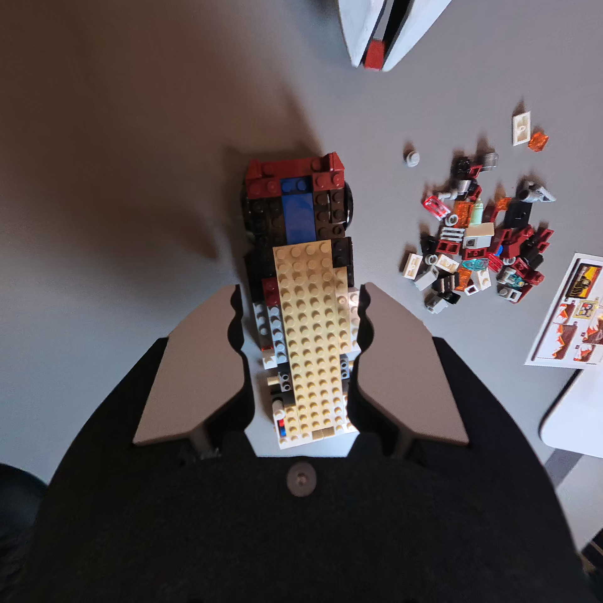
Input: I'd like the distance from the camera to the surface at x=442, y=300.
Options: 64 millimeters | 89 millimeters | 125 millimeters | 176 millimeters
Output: 176 millimeters
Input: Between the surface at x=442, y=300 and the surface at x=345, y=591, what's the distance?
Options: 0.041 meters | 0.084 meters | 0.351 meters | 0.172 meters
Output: 0.172 meters
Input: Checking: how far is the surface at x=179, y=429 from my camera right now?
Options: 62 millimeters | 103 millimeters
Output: 62 millimeters
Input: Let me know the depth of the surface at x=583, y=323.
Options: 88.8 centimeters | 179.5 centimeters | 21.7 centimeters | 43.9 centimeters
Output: 21.7 centimeters
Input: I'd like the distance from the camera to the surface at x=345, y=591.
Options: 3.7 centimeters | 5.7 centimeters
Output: 3.7 centimeters
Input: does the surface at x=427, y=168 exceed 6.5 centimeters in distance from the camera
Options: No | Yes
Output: Yes
